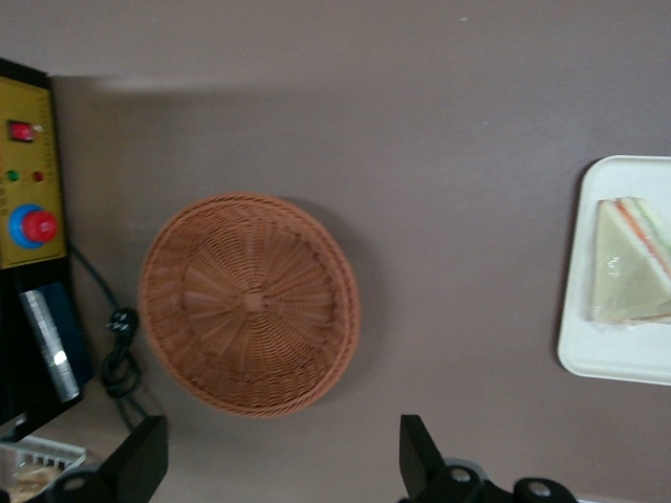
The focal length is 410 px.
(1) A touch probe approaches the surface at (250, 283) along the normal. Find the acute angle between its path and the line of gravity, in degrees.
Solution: 1
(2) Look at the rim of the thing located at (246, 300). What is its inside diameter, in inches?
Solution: 11
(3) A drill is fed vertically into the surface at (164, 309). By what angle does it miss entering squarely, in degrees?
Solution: 51
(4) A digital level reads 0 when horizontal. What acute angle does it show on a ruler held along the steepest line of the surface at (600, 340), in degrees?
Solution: 0
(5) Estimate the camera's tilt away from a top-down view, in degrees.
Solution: 13
